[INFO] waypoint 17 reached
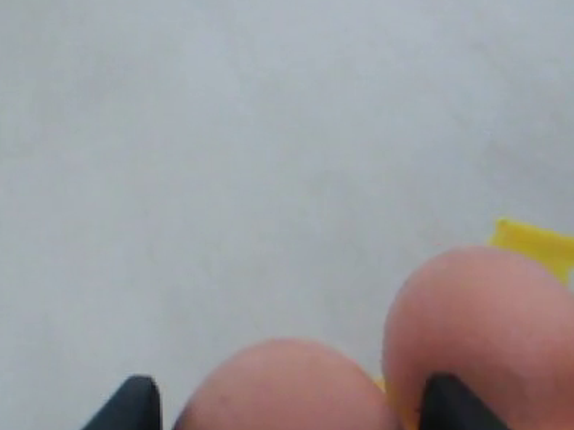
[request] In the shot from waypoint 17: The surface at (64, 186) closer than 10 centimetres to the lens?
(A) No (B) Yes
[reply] (A) No
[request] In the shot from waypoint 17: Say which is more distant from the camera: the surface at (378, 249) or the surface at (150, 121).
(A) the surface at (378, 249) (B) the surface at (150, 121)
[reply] (B) the surface at (150, 121)
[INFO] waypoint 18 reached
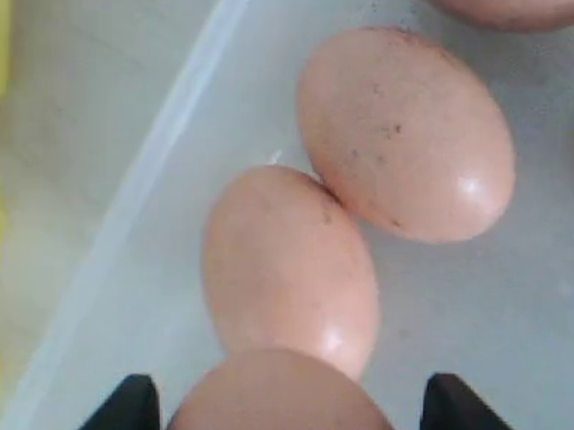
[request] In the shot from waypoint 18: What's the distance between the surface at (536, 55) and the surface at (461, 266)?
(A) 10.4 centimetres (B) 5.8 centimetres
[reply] (B) 5.8 centimetres
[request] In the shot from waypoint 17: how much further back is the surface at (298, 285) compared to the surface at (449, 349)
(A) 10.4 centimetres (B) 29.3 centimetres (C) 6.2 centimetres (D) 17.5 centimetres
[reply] (A) 10.4 centimetres
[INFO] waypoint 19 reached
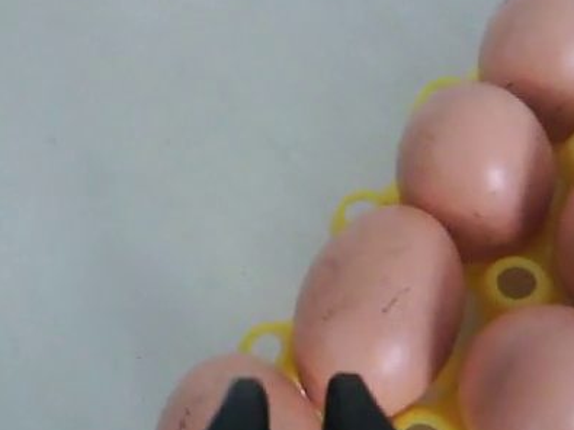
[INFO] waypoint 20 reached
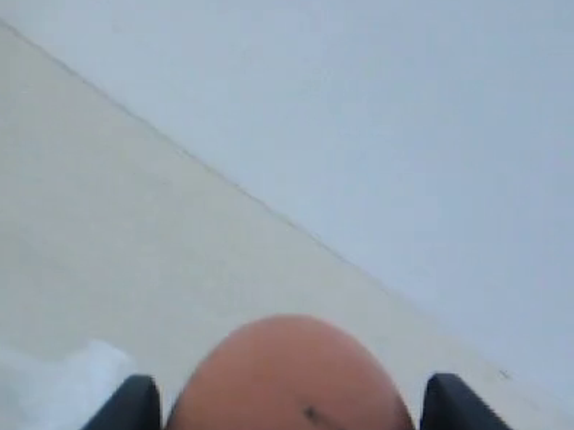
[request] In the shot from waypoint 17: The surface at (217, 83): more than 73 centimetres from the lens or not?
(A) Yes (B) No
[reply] (B) No
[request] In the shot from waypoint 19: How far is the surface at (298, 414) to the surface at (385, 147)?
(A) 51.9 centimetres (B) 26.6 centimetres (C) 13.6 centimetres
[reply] (C) 13.6 centimetres
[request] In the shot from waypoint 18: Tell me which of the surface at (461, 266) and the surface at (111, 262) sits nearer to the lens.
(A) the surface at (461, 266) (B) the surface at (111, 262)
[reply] (A) the surface at (461, 266)
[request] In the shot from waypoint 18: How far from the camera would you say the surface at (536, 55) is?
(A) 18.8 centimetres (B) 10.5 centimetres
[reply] (A) 18.8 centimetres
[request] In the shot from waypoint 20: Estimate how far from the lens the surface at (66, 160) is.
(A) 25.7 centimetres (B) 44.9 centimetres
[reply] (B) 44.9 centimetres
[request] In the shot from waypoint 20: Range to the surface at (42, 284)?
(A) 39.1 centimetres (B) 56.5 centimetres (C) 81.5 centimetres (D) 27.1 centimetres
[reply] (A) 39.1 centimetres
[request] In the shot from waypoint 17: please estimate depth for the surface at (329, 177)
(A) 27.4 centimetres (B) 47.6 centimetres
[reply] (A) 27.4 centimetres
